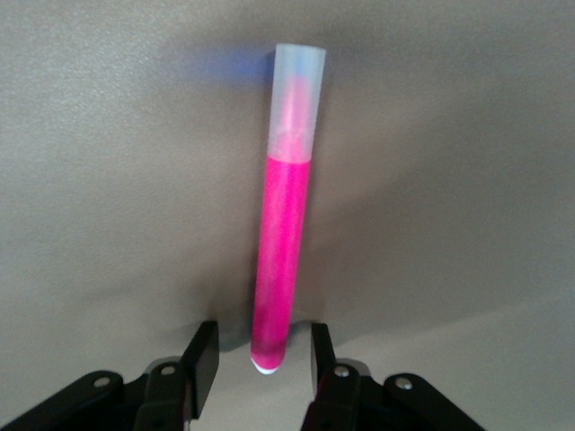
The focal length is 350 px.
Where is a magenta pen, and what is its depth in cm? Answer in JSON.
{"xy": [298, 67], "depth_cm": 10.7}
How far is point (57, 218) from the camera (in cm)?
13.0
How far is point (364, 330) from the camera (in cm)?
16.0
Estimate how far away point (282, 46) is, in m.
0.106
